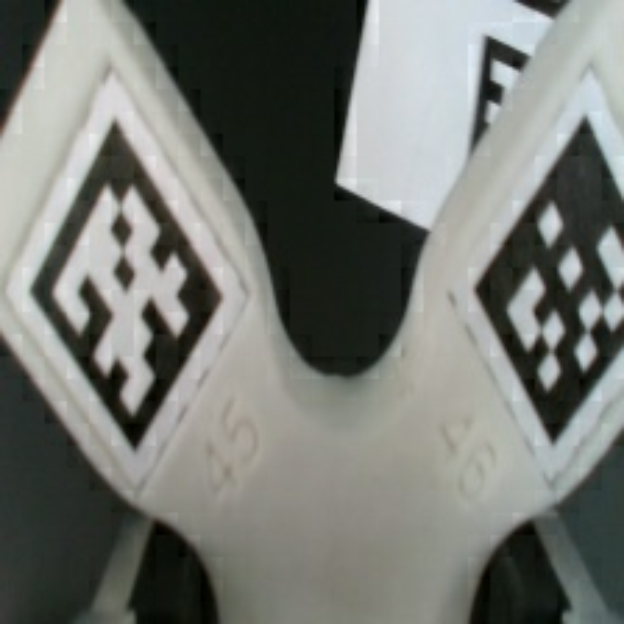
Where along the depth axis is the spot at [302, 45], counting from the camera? 7.4 inches
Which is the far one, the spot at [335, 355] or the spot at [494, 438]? the spot at [335, 355]
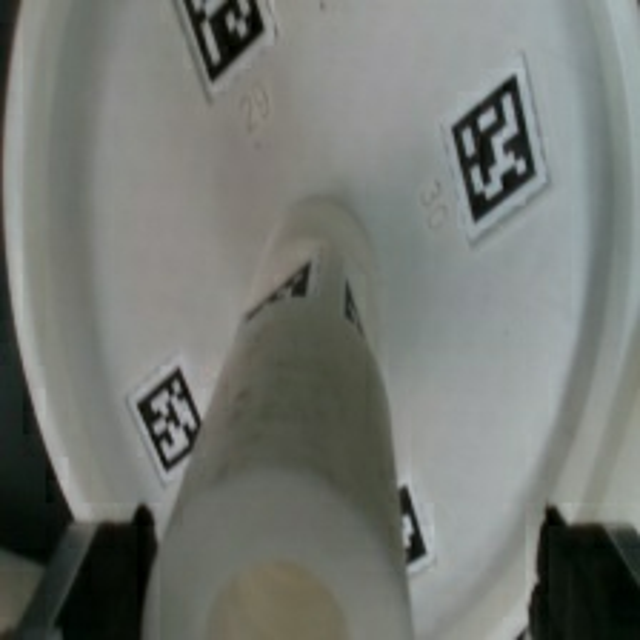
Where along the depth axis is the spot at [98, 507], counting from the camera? 6.9 inches
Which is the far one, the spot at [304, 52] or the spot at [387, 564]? the spot at [304, 52]
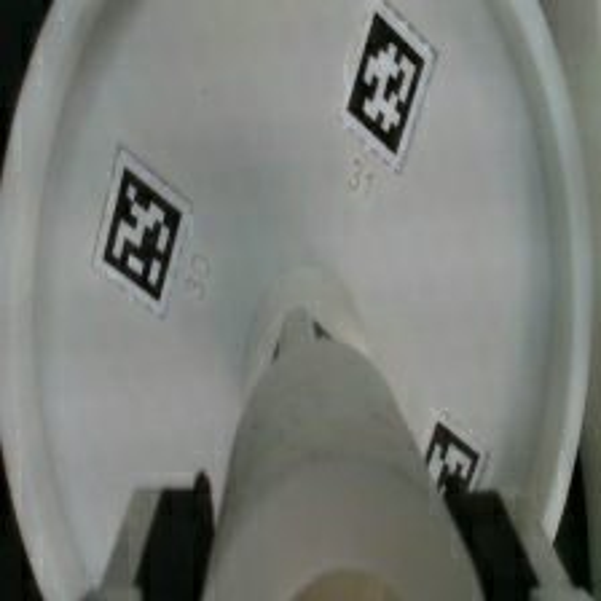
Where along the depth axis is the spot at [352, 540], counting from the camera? 2.5 inches
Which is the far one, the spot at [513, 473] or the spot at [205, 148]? the spot at [513, 473]
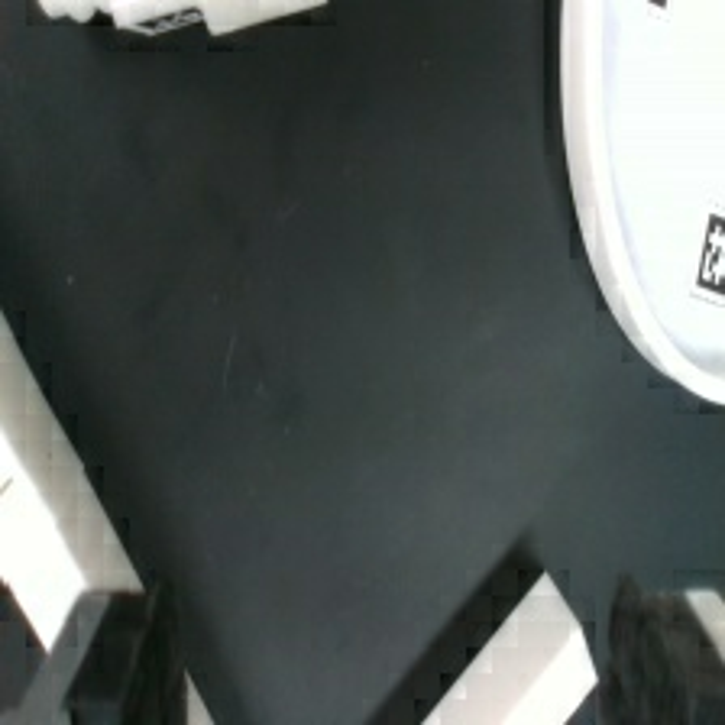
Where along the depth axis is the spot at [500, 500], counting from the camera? 9.6 inches
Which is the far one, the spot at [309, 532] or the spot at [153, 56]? the spot at [309, 532]
